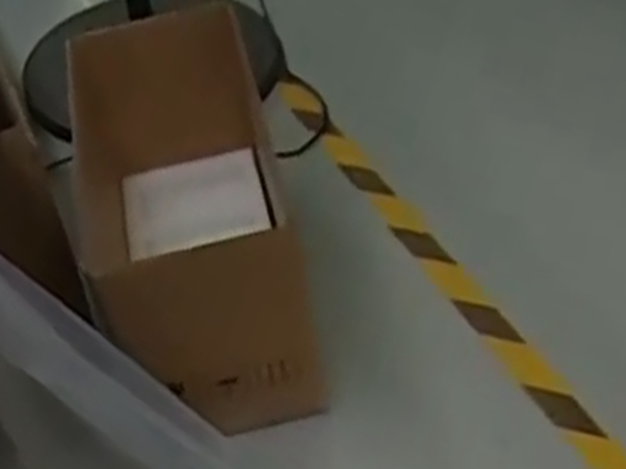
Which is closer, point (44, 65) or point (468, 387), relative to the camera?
point (468, 387)

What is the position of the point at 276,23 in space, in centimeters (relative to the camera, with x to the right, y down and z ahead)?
(-5.2, -29.8, 142.9)

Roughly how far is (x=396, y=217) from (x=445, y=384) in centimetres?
21.8

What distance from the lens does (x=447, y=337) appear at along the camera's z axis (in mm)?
1165

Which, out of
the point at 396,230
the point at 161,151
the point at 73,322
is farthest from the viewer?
the point at 161,151

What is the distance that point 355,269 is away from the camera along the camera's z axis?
3.824 feet

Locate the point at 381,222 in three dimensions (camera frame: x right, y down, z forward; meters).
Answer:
(0.081, -0.015, 1.197)

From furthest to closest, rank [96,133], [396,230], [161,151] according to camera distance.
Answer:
[161,151]
[396,230]
[96,133]

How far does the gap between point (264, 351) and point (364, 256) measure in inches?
7.06

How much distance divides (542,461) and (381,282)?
27.8cm

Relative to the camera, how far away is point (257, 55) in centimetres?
136.1

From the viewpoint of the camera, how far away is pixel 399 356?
120.3 cm

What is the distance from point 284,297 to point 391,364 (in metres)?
0.273

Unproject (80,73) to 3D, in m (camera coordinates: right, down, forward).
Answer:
(-0.246, -0.171, 1.067)

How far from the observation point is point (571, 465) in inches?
45.96

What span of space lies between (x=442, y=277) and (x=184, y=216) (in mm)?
323

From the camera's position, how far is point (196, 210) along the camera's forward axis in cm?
122.6

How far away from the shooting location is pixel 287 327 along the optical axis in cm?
102.8

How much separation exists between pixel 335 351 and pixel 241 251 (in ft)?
1.053

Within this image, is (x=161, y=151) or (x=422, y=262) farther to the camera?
(x=161, y=151)

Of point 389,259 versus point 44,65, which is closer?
point 389,259

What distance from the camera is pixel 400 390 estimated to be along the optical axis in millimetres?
1225

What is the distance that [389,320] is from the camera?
1.190m
